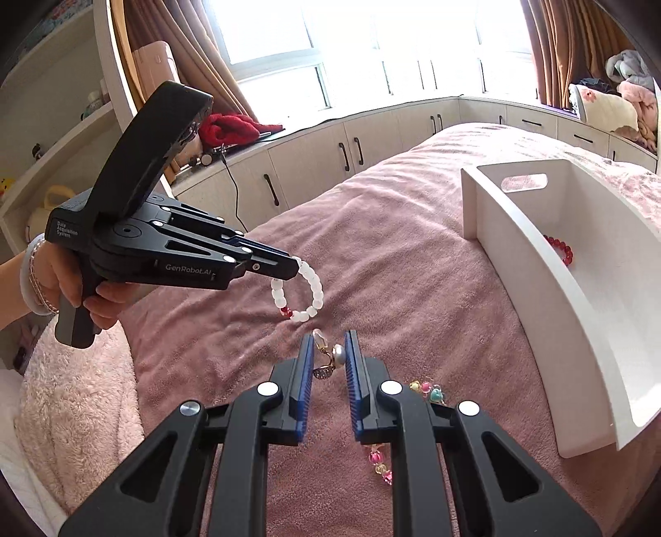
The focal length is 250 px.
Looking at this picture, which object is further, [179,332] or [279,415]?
[179,332]

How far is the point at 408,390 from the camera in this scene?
7.4 centimetres

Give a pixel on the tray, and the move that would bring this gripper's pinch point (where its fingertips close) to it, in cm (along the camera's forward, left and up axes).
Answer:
[537, 289], offset (1.4, -15.4, 2.5)

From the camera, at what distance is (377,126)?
3.307 feet

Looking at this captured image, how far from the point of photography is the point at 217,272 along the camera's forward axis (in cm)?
12.8

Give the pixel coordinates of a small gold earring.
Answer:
[331, 357]

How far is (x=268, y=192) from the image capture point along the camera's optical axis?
86.8 centimetres

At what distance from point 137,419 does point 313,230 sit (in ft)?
1.194

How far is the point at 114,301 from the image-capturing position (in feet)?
0.401

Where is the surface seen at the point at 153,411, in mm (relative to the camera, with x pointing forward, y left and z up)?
(215, 211, -163)

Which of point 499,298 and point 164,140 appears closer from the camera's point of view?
point 164,140

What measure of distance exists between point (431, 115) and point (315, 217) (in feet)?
4.213

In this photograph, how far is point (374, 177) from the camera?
1.532 feet

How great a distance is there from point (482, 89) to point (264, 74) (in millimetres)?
1764

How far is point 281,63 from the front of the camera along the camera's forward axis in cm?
111.8

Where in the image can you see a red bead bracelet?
(563, 248)

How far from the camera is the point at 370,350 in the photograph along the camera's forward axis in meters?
0.219

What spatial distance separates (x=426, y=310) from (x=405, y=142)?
3.935 ft

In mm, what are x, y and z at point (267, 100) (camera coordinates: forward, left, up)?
(1261, 391, 1076)
